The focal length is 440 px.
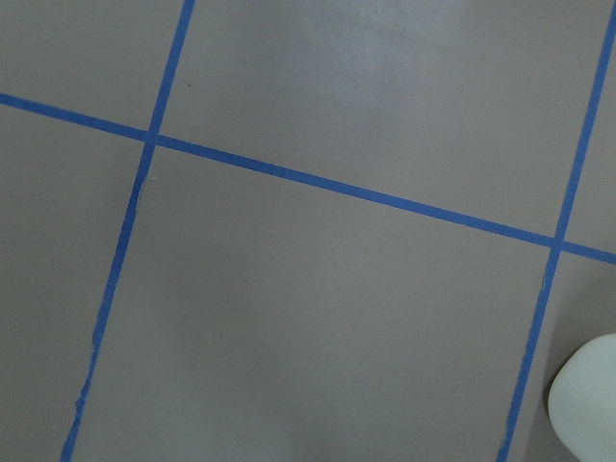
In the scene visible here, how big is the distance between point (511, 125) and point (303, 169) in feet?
0.672

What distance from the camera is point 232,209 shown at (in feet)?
1.374

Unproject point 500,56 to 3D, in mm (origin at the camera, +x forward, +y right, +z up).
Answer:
(428, 185, 167)

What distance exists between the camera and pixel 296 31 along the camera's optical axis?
0.421 m

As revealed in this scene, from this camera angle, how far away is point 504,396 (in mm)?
429

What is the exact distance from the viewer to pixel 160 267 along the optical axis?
41.6 centimetres

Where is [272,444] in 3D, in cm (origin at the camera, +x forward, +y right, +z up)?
(42.1, -3.4, -20.3)

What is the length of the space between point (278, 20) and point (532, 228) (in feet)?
1.030

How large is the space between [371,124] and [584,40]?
0.225 m

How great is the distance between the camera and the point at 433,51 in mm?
426

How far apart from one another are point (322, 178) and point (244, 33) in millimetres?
155

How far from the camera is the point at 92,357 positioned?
0.414 metres

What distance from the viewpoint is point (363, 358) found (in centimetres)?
42.4

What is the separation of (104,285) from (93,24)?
0.244 metres

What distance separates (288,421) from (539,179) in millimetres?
334

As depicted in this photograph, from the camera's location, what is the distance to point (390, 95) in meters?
0.424

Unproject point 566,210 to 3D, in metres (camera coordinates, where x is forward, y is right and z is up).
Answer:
(0.431, 0.249, 0.019)

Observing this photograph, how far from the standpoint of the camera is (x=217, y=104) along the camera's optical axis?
418 millimetres
